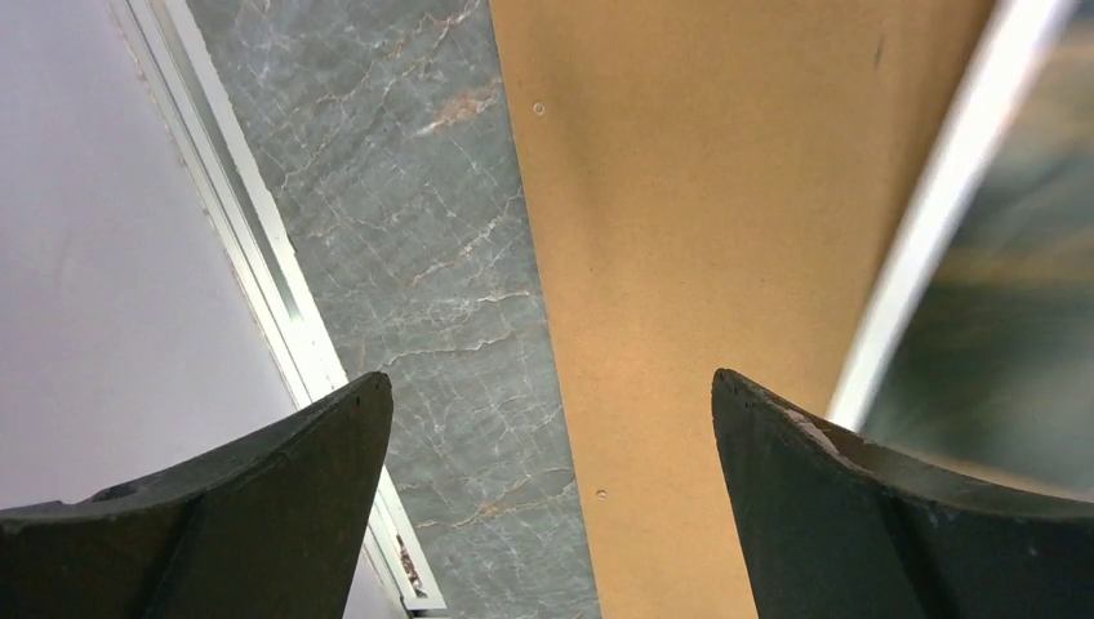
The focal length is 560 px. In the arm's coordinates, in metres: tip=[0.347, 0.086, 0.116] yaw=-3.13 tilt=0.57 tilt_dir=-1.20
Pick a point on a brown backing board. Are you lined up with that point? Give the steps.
Brown backing board: at (726, 129)
Spot straight below the gripper: (602, 274)
Gap right in the picture: about 0.047 m
Gap up in the picture: about 0.059 m
Picture right, in the arm's axes = (cos(yaw), sin(yaw)) = (cos(-3.13), sin(-3.13)) = (-1.000, -0.012)
Picture up, in the arm's axes = (-sin(yaw), cos(yaw)) = (0.012, -1.000)
Move = gap right * picture right + gap up * picture up = 0.047 * (-1.000, -0.012) + 0.059 * (0.012, -1.000) = (-0.046, -0.060) m
Goal = tip + move = (0.347, 0.086) + (-0.046, -0.060) = (0.301, 0.026) m
Length of the move = sqrt((-0.046)^2 + (-0.060)^2) = 0.076 m
Lined up (within 0.02 m)? 0.076 >= 0.02, so no
